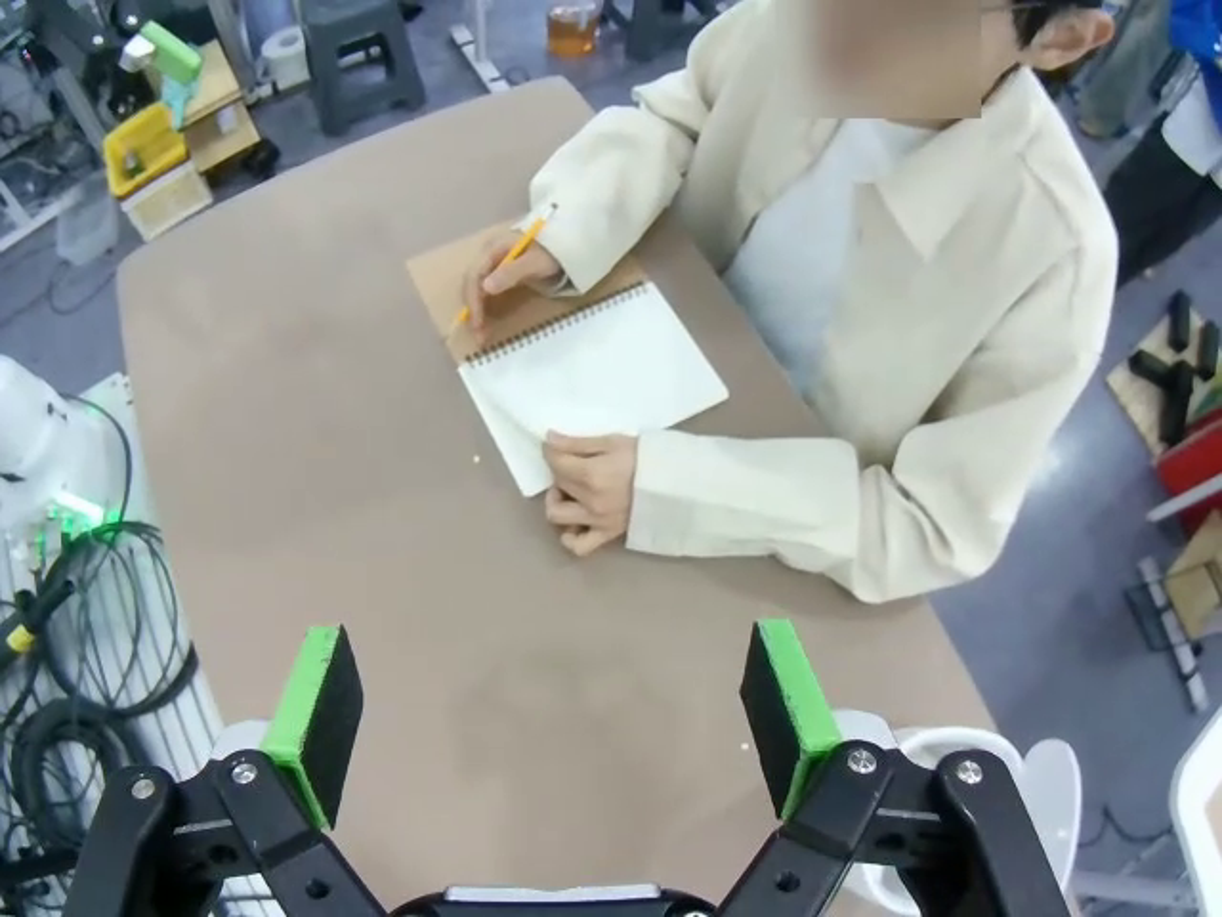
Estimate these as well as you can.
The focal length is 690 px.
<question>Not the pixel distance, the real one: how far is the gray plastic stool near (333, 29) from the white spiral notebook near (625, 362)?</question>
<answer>159.3 cm</answer>
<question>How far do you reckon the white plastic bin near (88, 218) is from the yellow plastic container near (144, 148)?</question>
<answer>28.0 cm</answer>
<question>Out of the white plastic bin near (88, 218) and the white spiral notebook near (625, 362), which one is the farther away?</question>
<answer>The white plastic bin</answer>
